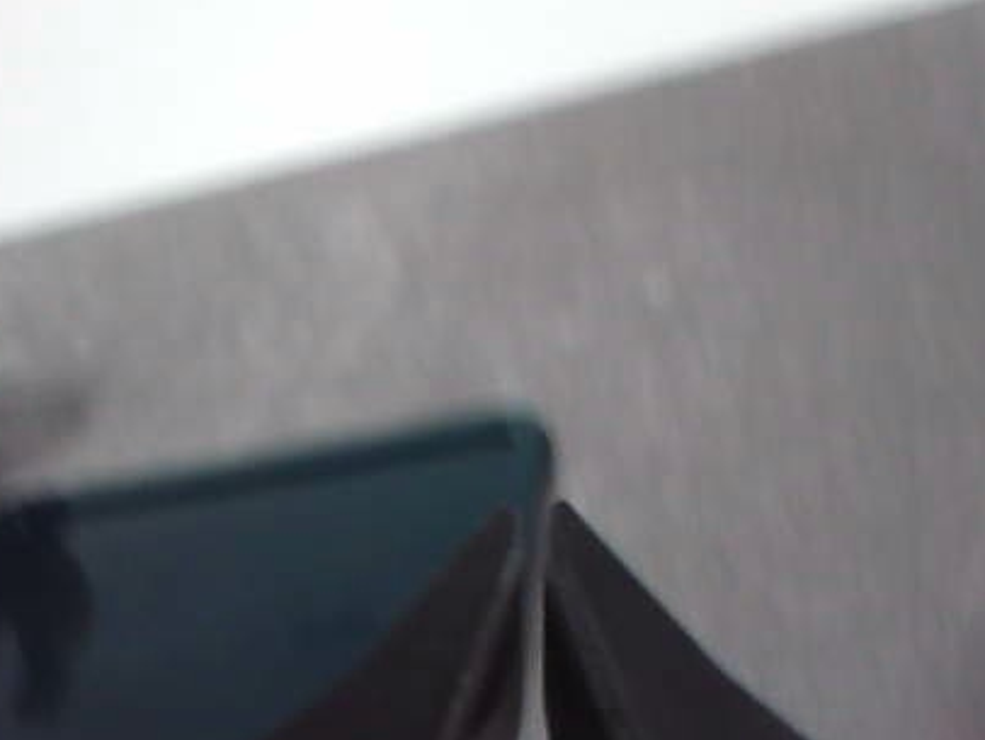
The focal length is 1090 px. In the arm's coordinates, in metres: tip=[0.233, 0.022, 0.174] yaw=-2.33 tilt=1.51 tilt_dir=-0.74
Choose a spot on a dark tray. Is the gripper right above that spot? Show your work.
Dark tray: pixel (166, 624)
Spot straight below the gripper: below the image
Gap right in the image ~ -0.182 m
Gap up in the image ~ 0.199 m
Image right, in the arm's axes = (cos(yaw), sin(yaw)) = (cos(-2.33), sin(-2.33)) = (-0.688, -0.725)
Image up, in the arm's axes = (-sin(yaw), cos(yaw)) = (0.725, -0.688)
Move = gap right * image right + gap up * image up = -0.182 * (-0.688, -0.725) + 0.199 * (0.725, -0.688) = (0.269, -0.005) m
New position = tip + move = (0.233, 0.022) + (0.269, -0.005) = (0.502, 0.017) m
Distance to move = sqrt(0.269**2 + (-0.005)**2) = 0.269 m
Lined up (within 0.02 m)? 0.269 >= 0.02, so no
